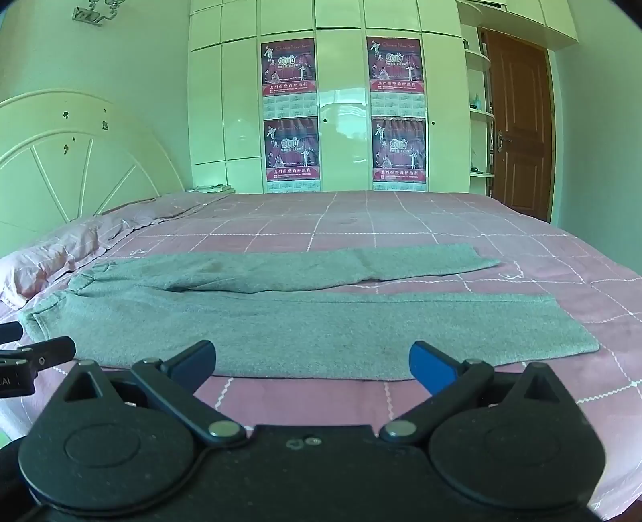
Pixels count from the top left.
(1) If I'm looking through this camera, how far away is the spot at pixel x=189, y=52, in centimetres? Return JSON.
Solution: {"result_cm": 168.3}
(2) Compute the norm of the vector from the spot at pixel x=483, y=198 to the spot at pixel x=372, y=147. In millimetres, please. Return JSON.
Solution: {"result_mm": 903}
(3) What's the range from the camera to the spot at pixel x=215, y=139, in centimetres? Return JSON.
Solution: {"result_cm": 196.3}
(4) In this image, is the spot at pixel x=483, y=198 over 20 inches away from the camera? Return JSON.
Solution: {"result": true}
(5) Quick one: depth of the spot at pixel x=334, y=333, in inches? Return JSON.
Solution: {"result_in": 13.2}
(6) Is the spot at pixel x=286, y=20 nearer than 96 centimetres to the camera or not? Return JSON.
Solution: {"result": false}
